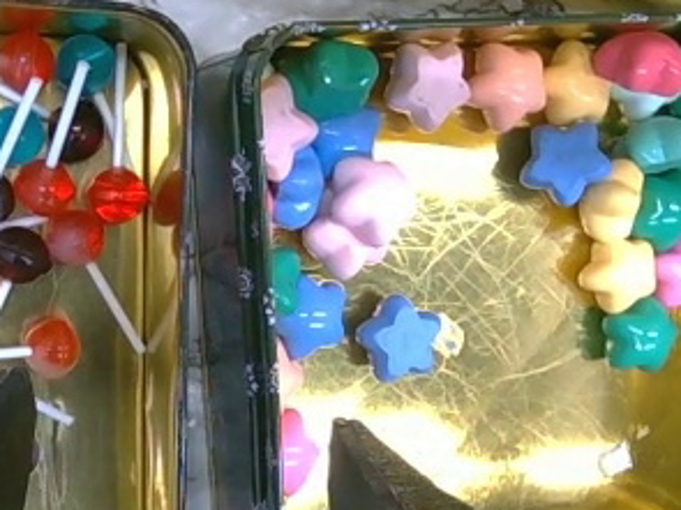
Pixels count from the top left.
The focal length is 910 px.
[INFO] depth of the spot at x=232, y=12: 240 millimetres.
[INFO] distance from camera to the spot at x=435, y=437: 274 millimetres.
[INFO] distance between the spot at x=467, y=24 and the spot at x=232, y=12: 61 millimetres.
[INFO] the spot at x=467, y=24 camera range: 222 millimetres.
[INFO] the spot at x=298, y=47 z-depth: 219 millimetres.
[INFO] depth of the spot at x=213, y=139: 210 millimetres.
